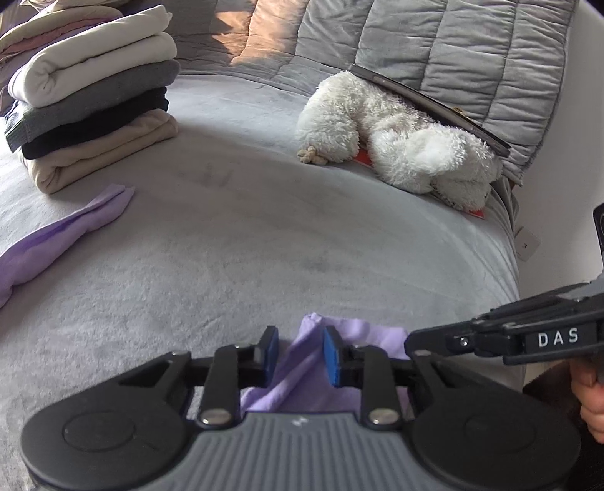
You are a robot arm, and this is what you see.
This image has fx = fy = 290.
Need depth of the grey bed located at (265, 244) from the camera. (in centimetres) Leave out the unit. 21.9
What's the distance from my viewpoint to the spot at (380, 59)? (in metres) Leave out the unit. 0.462
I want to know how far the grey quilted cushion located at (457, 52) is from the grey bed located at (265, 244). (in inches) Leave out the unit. 20.0
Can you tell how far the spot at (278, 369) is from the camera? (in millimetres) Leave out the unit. 142
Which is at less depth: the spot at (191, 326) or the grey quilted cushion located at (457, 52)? spot at (191, 326)
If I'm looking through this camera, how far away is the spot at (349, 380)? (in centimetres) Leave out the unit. 9.7
